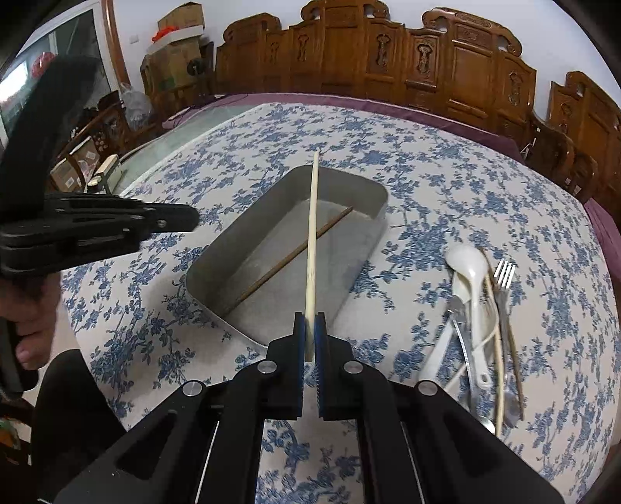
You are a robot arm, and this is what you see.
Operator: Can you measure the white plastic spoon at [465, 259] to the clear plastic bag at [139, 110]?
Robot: 80.2 in
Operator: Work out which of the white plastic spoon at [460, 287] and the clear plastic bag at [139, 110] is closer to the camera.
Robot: the white plastic spoon
